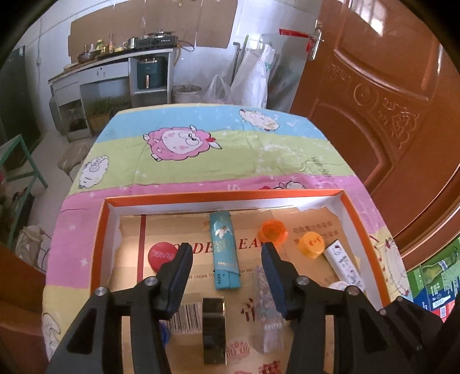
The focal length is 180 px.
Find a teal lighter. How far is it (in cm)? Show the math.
Position in the image: (225, 250)
Endpoints: (212, 251), (236, 249)
Size in the image = sqrt((236 - 212)^2 + (251 - 249)^2) = 24 px
Physical size: about 2.2 cm
Depth = focal length * physical size / size in the image = 180 * 2.2 / 24 = 16.5 cm
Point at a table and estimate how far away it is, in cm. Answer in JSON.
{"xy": [230, 155], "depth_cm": 26.9}
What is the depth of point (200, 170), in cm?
24.0
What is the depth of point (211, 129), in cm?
31.3
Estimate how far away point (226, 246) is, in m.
0.158
